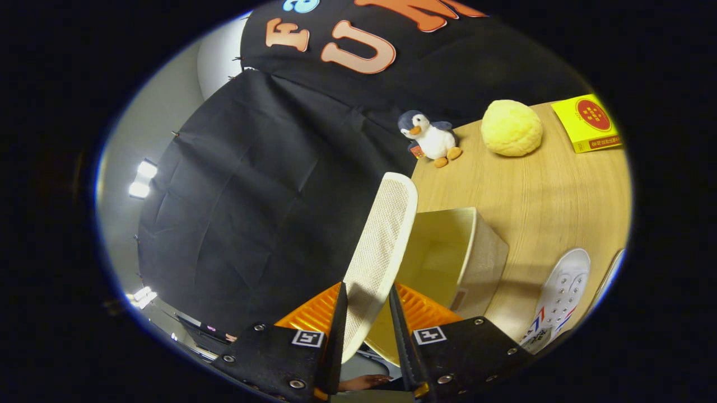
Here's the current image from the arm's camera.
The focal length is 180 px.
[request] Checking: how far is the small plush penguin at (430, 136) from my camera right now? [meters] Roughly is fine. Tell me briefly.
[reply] 0.51 m, roughly.
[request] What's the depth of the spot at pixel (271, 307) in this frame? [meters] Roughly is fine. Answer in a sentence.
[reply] The depth is 0.77 m.
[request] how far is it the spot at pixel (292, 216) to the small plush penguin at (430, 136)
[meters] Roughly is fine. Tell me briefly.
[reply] roughly 0.71 m
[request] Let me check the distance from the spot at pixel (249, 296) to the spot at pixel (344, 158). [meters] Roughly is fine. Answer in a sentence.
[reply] I'd say 0.99 m.
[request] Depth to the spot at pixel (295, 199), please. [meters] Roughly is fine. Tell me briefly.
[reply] 0.84 m from the camera.
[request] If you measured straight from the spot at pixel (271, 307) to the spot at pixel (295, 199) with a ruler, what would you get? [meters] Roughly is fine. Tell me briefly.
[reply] About 0.68 m apart.
